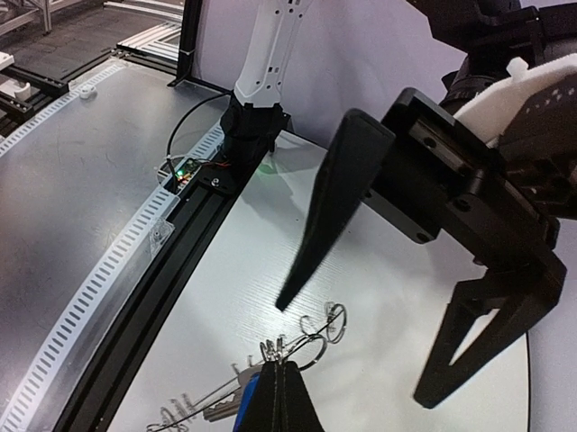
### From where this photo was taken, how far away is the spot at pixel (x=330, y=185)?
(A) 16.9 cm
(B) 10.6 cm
B

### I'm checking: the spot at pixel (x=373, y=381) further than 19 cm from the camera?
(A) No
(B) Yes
B

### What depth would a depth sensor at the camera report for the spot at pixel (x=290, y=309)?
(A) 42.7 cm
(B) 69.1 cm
A

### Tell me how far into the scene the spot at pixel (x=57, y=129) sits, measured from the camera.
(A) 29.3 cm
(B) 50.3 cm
B

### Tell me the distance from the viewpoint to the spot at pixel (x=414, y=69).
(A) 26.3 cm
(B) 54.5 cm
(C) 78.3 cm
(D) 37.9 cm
B

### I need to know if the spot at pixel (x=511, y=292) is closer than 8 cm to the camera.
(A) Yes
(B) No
B

